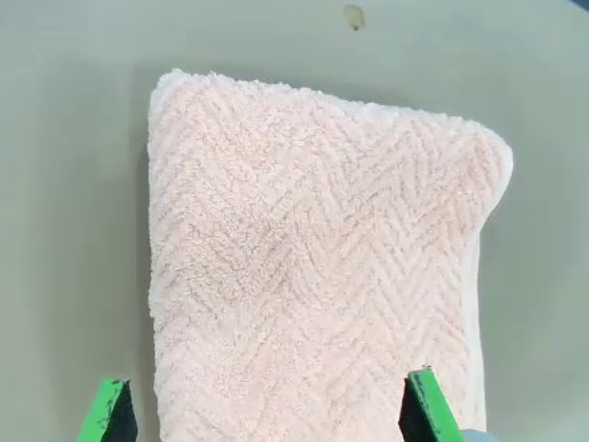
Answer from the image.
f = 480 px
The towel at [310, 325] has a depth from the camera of 24.6 cm.
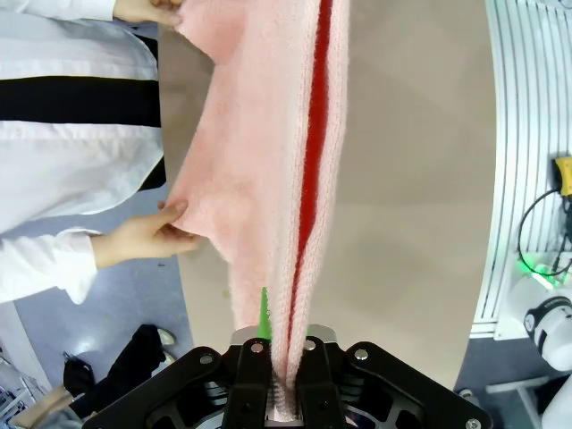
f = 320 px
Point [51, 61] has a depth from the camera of 32.6 cm.
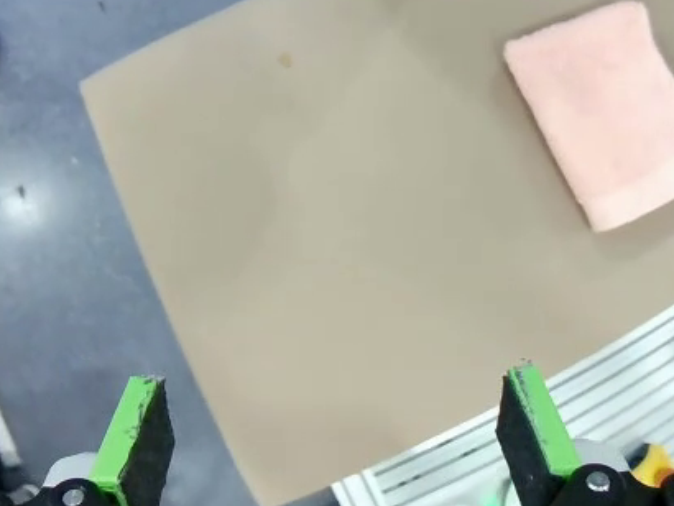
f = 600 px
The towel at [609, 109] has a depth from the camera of 65.0 cm.
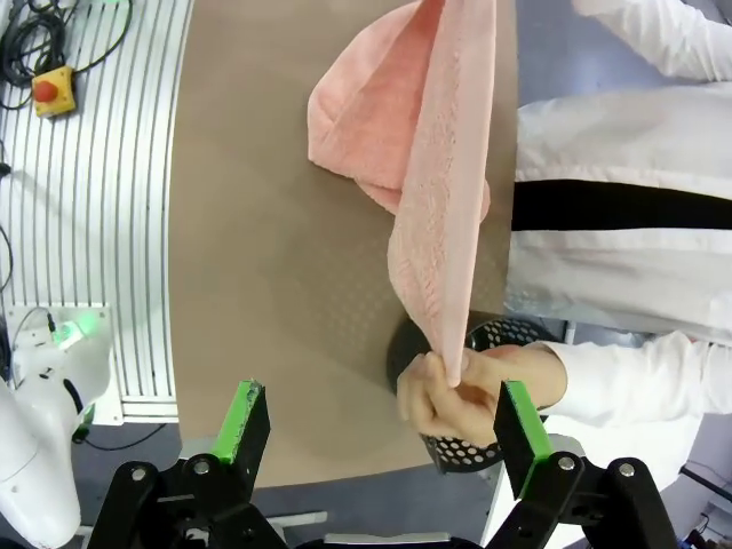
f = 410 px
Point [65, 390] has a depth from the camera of 48.5 cm.
